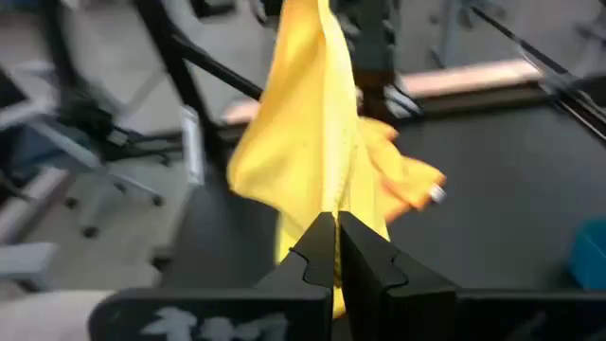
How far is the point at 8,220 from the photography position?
70.83 inches

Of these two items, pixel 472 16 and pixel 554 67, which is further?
pixel 472 16

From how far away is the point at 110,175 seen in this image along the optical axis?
182.4 centimetres

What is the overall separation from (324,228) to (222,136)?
61.4 centimetres

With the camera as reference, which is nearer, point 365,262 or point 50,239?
point 365,262

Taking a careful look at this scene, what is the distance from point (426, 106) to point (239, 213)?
421mm

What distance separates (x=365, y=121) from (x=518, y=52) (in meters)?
2.335

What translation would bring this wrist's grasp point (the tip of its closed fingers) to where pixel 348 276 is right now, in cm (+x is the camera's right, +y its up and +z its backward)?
(0.2, -1.0, 2.4)

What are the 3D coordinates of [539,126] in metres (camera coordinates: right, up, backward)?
(0.418, 0.081, -0.542)

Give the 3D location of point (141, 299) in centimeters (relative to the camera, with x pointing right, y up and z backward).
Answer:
(-1.9, -1.5, -3.5)

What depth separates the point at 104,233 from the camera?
1.648 meters

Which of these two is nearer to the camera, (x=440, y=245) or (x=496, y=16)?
(x=440, y=245)

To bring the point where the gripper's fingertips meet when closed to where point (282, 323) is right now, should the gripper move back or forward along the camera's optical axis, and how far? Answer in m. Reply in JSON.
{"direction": "back", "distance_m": 0.073}

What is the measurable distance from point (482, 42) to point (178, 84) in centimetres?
265.2

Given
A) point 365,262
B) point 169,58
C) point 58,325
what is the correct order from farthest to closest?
point 58,325 → point 169,58 → point 365,262

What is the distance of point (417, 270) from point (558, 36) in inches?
121.52

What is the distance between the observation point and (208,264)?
1.487ft

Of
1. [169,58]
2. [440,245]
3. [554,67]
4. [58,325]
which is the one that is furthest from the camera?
[554,67]

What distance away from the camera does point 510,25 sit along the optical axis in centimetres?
254.0

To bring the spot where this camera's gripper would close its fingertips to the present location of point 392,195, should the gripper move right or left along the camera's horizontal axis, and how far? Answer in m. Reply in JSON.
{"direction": "right", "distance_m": 0.126}

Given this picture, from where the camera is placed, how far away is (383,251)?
74 mm

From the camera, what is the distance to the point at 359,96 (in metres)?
0.598

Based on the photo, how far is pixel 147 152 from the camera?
0.679 meters

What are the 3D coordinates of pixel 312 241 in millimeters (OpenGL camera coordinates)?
(2, -18, -80)

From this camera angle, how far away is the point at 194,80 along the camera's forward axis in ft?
1.865

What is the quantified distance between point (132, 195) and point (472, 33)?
2.879m

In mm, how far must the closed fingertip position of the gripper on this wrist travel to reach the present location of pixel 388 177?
398
